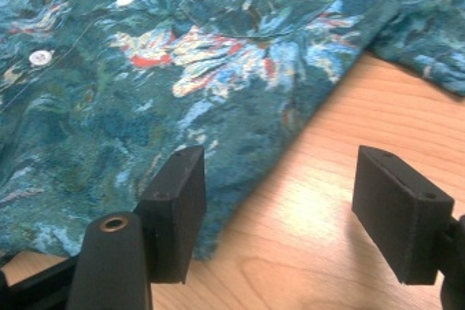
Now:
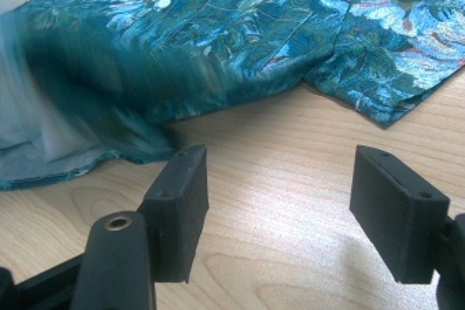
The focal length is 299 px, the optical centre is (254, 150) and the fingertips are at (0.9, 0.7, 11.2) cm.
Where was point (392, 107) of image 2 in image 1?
out of view
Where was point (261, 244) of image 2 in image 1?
[309, 252]
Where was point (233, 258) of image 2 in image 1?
[275, 265]
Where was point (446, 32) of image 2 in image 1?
out of view
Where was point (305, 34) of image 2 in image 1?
out of view
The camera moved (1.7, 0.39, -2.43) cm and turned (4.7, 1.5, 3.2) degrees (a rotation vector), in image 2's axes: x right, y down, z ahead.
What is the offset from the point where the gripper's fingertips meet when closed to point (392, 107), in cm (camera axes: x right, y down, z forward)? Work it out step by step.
Match in image 1: out of view, so can't triangulate
Depth ~ 16.3 cm
Right of the camera = (x - centre x) * depth / focal length = (392 - 254) * 16.3 / 299 = 7.5 cm
Down from the camera = (y - centre y) * depth / focal length = (107 - 150) * 16.3 / 299 = -2.3 cm
From the fingertips = (right, down, depth) - fingertips = (7.5, -2.3, 16.3) - (0.9, 0.7, 11.2) = (6.6, -3.0, 5.1) cm
Would the fingertips close on that exact spot? no
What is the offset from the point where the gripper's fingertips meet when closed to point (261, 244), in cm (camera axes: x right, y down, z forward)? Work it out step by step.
Match in image 1: (309, 252)
Lens distortion: small
Without the rotation = (309, 252) rotated by (-4.7, -1.5, -3.2) degrees = (309, 277)
Shift in x = 309 - 261 = 48 px
Pixels from centre = 309 - 254 = 55 px
Depth = (focal length * move right - pixels from centre * move ahead) / shift = (299 * 1.7 - 55 * (-2.43)) / 48 = (508.3 - (-133.65)) / 48 = 641.95 / 48 = 13.4 cm
Right of the camera = (x - centre x) * depth / focal length = (261 - 254) * 13.4 / 299 = 0.3 cm
Down from the camera = (y - centre y) * depth / focal length = (244 - 150) * 13.4 / 299 = 4.2 cm
From the fingertips = (right, down, depth) - fingertips = (0.3, 4.2, 13.4) - (0.9, 0.7, 11.2) = (-0.6, 3.5, 2.2) cm
Would the fingertips close on that exact spot? no
